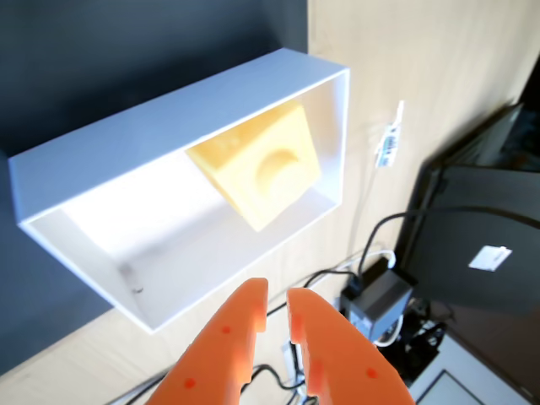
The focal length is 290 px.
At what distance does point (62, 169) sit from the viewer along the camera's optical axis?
126 millimetres

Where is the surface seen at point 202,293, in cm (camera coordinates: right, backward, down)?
(-4.2, -18.9, 5.6)

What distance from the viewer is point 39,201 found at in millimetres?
112

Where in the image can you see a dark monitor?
[481,245]

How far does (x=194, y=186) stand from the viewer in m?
0.210

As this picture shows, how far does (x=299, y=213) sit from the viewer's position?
0.227m

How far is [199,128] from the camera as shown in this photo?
5.29 inches

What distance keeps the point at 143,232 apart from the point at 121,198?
3.0cm

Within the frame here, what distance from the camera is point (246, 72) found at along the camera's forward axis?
0.570 ft

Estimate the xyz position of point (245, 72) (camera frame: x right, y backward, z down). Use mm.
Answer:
(-14, -175, -80)

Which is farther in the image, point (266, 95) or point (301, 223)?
point (301, 223)

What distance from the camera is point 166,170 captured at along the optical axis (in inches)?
7.53

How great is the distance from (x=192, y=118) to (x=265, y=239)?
0.337 ft

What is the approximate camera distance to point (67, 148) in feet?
0.453

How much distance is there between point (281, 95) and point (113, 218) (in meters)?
0.128

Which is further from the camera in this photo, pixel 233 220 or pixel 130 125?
pixel 233 220

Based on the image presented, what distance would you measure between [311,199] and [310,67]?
0.102m
